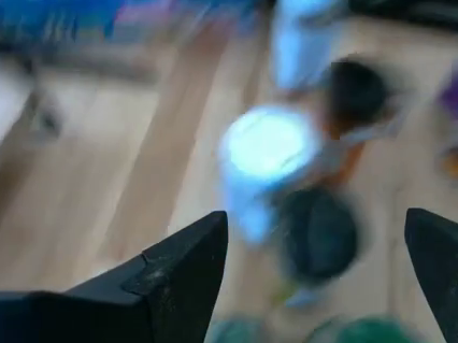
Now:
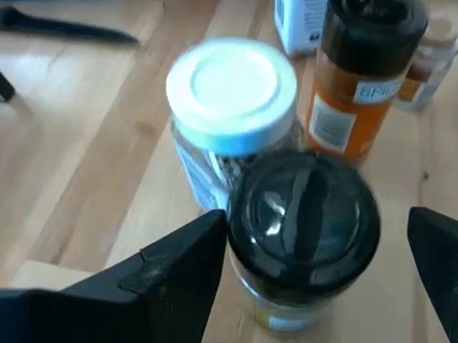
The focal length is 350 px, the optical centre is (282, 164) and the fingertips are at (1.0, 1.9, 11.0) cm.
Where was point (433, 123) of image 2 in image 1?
[403, 145]
